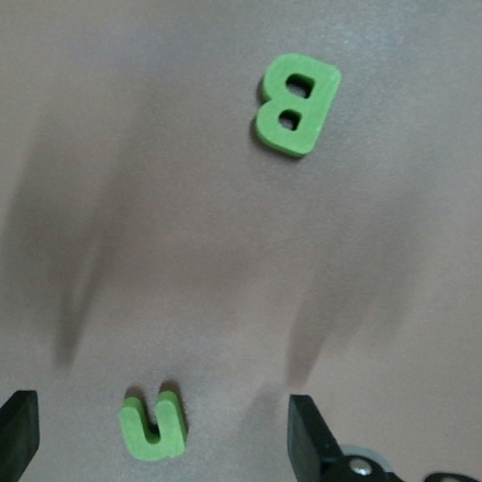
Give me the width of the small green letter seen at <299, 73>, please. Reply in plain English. Looks like 2.3 centimeters.
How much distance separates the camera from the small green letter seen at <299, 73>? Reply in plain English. Looks like 14.3 centimeters.
